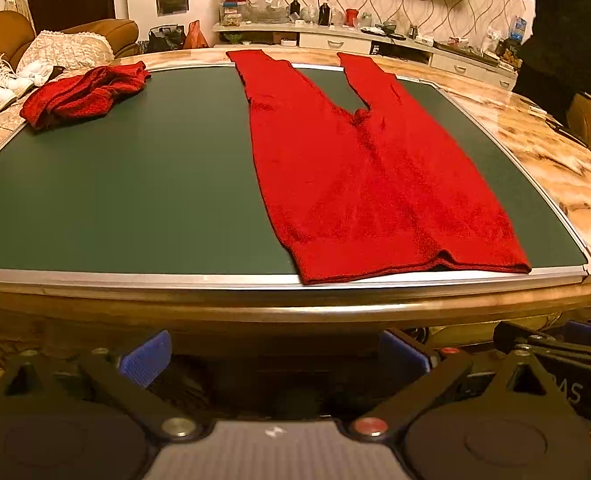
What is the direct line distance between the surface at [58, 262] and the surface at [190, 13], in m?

About 2.372 m

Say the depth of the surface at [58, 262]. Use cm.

About 23.0 cm

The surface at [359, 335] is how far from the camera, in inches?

About 10.2 in

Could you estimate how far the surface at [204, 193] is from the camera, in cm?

About 30.6 cm

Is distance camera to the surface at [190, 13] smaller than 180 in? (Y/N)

Y

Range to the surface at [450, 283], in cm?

About 24.6 cm

